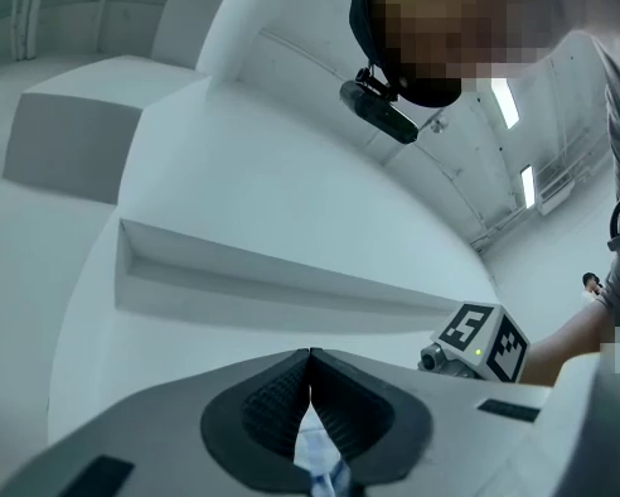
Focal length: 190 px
| range to the point at (320, 101) | 1424 millimetres |
| nearest pick (the point at (465, 221), the point at (314, 343)) | The point at (314, 343) |
| the point at (265, 85) camera distance | 1271 millimetres |
| estimated depth of the point at (195, 96) | 494 millimetres |
| sensor-to-point at (282, 207) distance | 584 millimetres |
| the point at (295, 240) z distance from camera | 530 millimetres |
| spatial distance the point at (195, 96) to the point at (295, 240) | 606 millimetres |
| distance from the point at (314, 343) to the point at (320, 101) | 1790 millimetres |
